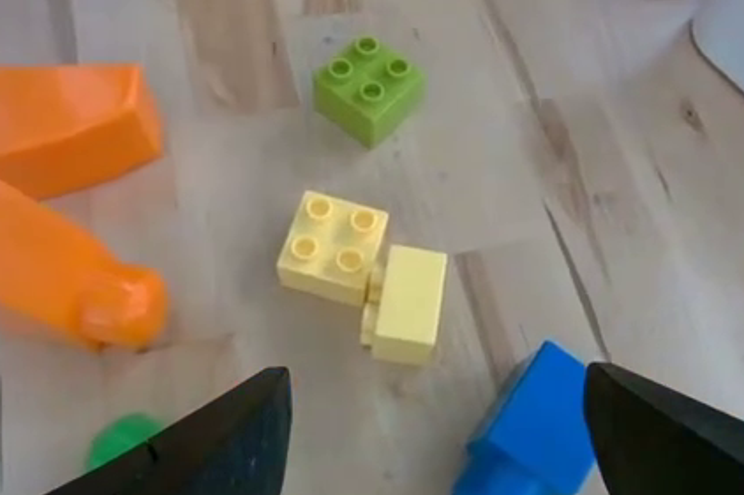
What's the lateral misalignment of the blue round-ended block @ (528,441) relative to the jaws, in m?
right: 0.028m
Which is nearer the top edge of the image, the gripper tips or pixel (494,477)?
the gripper tips
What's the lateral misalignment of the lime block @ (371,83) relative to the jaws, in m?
left: 0.021m
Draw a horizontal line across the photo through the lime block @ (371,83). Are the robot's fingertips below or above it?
below
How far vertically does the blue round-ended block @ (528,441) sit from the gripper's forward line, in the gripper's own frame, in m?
down: 0.043m
